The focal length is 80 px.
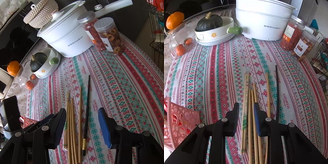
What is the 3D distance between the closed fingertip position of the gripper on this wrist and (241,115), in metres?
0.042

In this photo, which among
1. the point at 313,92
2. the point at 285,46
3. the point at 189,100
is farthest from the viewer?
the point at 285,46

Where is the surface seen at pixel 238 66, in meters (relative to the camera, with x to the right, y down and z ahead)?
(-0.020, -0.042, 0.210)

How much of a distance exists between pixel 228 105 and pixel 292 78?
19.5 cm

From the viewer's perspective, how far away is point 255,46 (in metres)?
0.254

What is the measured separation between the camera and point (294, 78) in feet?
0.672

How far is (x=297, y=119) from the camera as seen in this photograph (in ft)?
0.487

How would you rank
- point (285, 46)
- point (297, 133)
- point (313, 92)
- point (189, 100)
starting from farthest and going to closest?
1. point (285, 46)
2. point (313, 92)
3. point (189, 100)
4. point (297, 133)

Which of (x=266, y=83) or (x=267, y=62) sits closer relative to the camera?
(x=266, y=83)

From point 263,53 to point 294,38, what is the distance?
0.446 ft

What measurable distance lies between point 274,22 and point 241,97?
0.824ft

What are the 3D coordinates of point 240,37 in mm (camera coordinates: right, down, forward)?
(-21, -185, 281)

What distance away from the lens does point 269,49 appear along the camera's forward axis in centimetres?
25.5

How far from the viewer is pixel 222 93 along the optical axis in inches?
6.85

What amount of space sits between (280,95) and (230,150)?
17.9 centimetres

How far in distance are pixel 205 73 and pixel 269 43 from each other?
25.5cm

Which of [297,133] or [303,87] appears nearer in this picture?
[297,133]

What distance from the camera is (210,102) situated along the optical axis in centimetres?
16.2

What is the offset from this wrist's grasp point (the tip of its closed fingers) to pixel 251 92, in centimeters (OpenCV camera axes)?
(1.2, -1.5, 5.0)

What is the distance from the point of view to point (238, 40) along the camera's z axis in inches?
10.54

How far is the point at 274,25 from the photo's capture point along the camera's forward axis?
0.196m

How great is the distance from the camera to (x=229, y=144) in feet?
0.401

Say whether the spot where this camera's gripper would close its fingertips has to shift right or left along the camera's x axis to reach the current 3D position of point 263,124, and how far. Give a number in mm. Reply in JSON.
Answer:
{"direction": "right", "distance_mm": 18}

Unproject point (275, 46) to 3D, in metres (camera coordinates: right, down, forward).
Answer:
(0.114, -0.138, 0.264)

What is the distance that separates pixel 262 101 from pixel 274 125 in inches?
4.19

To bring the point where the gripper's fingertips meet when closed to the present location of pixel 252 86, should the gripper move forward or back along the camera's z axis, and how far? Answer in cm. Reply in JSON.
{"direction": "forward", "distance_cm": 5.7}

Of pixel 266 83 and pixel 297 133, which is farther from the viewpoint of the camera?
pixel 266 83
